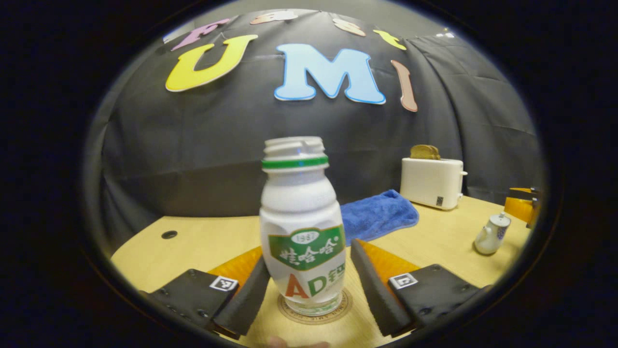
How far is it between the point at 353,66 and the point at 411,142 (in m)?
0.411

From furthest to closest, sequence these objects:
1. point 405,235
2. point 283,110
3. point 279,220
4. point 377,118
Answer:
point 377,118, point 283,110, point 405,235, point 279,220

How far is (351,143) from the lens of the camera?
466 millimetres

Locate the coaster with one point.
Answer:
[316, 319]

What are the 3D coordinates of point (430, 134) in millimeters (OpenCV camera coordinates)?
(577, -235, 570)

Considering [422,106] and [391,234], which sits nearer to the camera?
[391,234]

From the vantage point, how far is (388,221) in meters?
0.325

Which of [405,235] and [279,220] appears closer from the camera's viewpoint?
[279,220]

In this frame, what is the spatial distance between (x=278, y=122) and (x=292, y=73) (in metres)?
0.190

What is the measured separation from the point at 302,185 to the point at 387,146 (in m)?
0.517

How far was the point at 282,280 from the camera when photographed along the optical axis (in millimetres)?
92

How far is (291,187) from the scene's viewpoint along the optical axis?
9.0 cm

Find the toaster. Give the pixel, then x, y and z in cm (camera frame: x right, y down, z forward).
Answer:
(430, 181), at (36.9, 1.7, 38.2)

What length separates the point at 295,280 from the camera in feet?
0.285

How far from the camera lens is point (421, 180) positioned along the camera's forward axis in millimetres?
417

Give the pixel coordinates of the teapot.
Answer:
[489, 235]

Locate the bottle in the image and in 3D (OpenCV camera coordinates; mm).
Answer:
(302, 227), at (-6, 32, 84)

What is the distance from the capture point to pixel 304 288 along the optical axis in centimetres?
8.7

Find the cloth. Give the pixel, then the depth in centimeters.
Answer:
(376, 217), 32.7 centimeters

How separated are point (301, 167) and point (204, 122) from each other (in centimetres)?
42.8

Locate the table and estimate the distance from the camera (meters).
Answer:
[193, 246], 0.240 meters

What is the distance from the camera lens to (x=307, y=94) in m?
0.401

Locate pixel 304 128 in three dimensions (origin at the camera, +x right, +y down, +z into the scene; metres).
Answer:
(-0.022, -0.154, 0.421)
